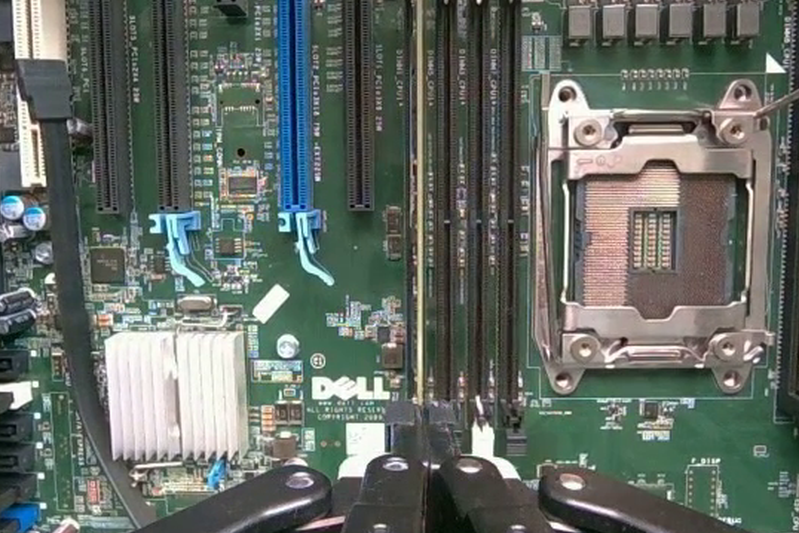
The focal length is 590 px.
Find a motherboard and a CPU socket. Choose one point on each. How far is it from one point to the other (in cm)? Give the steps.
Motherboard: pixel (422, 138), depth ≈ 18.9 cm
CPU socket: pixel (654, 205), depth ≈ 19.0 cm
Difference in the image plane ≈ 7.9 cm
Depth difference = 19.0 − 18.9 = 0.1 cm
Distance = √(difference in the image plane² + depth difference²) = √(7.9² + 0.1²) = 7.9 cm
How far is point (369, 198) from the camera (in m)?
0.191
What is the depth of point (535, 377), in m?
0.198
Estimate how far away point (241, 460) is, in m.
0.203
